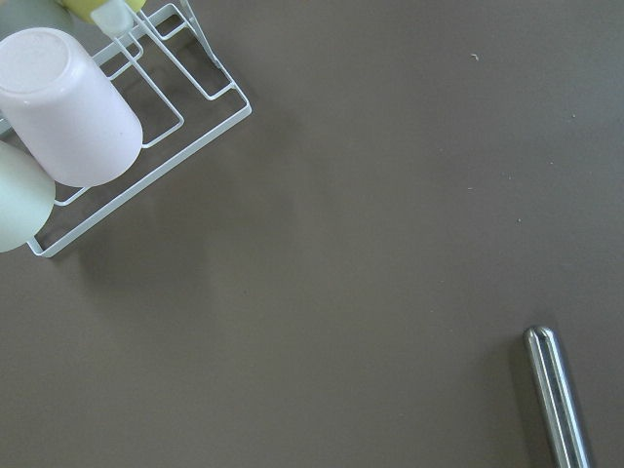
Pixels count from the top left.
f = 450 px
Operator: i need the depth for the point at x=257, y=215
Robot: It's 39.9cm away.
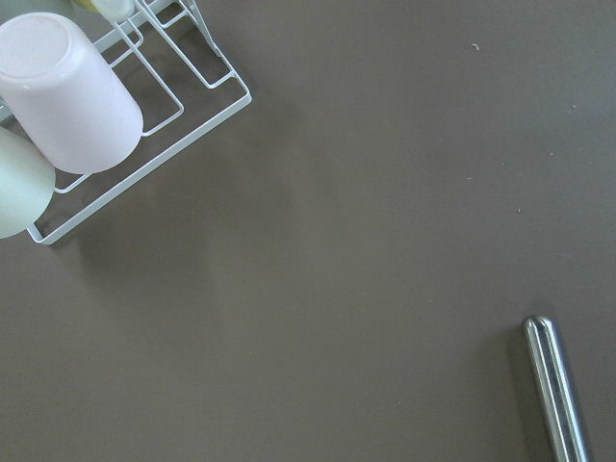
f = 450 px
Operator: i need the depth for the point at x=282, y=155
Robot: It's 40.0cm away.
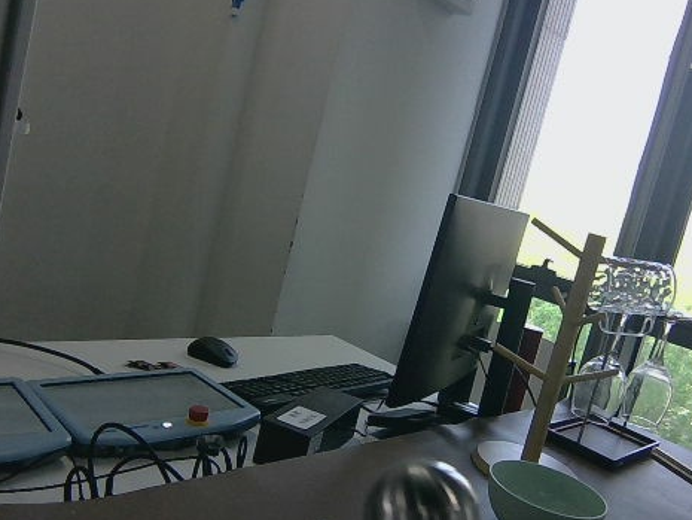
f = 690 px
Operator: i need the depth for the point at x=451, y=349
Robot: It's 112.6cm away.
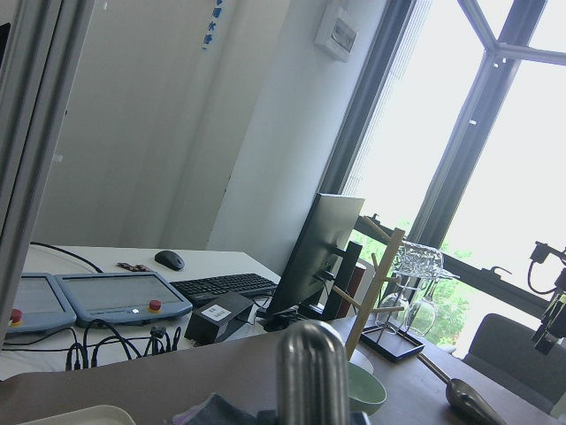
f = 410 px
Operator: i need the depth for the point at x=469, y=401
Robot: It's 91.6cm away.
